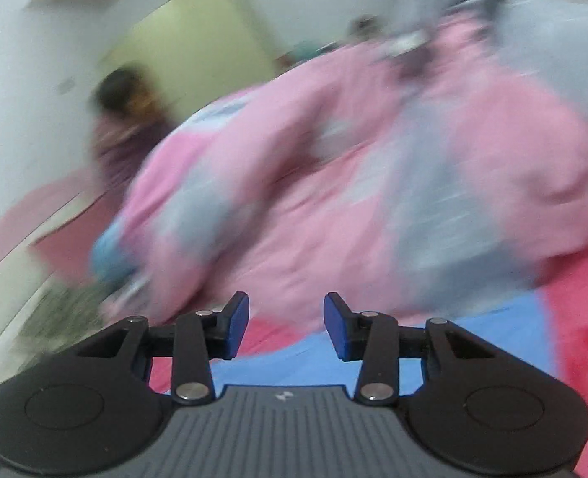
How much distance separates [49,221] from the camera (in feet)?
3.71

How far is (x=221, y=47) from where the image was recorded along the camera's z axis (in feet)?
5.47

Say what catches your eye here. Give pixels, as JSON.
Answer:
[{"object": "blue shirt", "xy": [480, 333]}]

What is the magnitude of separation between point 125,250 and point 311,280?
468 mm

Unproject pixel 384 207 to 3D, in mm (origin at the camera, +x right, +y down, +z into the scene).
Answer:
(116, -40, 387)

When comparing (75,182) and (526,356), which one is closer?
(526,356)

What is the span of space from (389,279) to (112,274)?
655mm

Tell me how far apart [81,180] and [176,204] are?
1.30m

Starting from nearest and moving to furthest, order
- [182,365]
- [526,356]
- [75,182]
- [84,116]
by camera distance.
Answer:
[182,365]
[526,356]
[75,182]
[84,116]

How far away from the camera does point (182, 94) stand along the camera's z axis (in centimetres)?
185.2

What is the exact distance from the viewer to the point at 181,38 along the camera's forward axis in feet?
5.41

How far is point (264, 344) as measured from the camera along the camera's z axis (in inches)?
18.52

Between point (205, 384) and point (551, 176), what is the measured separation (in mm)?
329

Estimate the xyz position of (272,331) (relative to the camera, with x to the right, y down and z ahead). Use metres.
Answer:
(-0.033, 0.147, 0.482)

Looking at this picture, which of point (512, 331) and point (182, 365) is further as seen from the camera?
point (512, 331)

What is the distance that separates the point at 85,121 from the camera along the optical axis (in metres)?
1.59

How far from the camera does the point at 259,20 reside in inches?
72.38

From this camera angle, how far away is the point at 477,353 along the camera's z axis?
0.07 meters
